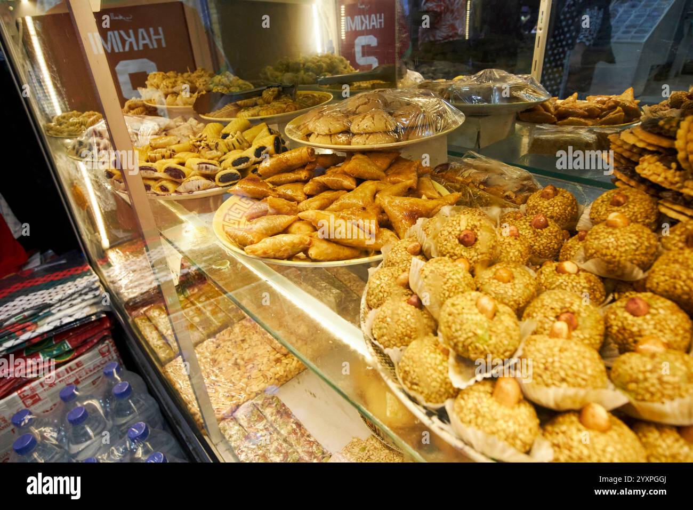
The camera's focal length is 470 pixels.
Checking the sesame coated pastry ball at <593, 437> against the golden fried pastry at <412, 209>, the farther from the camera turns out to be the golden fried pastry.
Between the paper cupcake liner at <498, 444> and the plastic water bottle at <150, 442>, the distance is 608mm.
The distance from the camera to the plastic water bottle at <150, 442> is 700mm.
